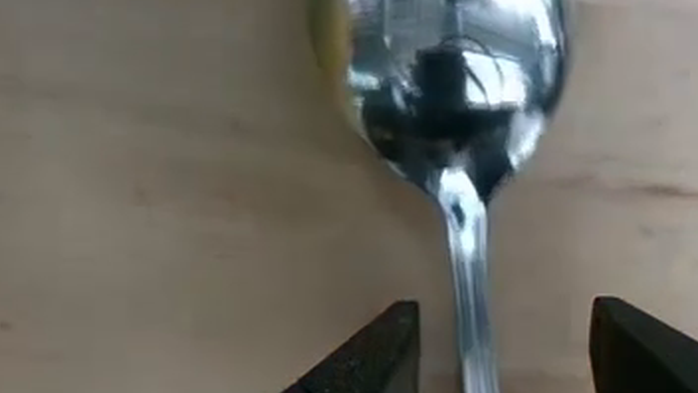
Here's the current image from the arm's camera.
How far is the silver spoon at pixel x=441, y=30 away from point x=155, y=352?
Answer:
Somewhere around 6.9 cm.
Estimate the distance between the camera and point x=524, y=308.
Answer:
I'd say 10.9 cm.
If I'm looking through this camera, how far away is point x=155, y=352?
Answer:
Maybe 11.1 cm.
What's the z-distance of the silver spoon at pixel x=441, y=30 from the camera?
Answer:
Roughly 9.5 cm from the viewpoint.
How far off is point x=486, y=324 from whoever took this picture?
Answer:
The camera is 10.7 cm from point x=486, y=324.
Please compute the straight-line distance between point x=486, y=324 and point x=231, y=221.
Answer:
About 4.6 cm apart.
